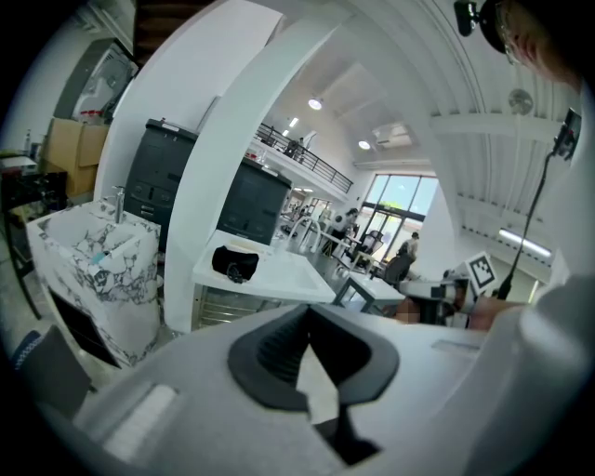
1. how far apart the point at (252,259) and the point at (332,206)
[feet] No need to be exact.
Approximately 22 ft.
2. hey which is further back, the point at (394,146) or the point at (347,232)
The point at (394,146).
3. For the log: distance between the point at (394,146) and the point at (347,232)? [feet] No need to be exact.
Approximately 16 ft.
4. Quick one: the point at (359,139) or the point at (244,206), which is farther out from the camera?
The point at (359,139).
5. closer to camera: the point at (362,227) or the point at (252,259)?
The point at (252,259).
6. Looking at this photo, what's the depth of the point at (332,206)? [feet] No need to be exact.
Approximately 22 ft.
